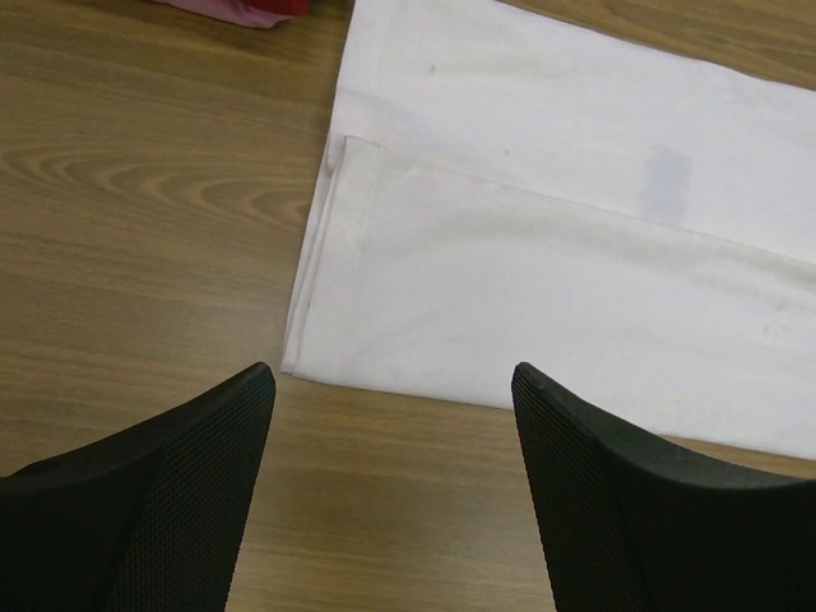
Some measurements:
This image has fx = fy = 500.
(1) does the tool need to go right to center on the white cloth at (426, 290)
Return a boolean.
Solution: true
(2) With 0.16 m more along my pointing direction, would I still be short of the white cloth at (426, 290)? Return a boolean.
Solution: false
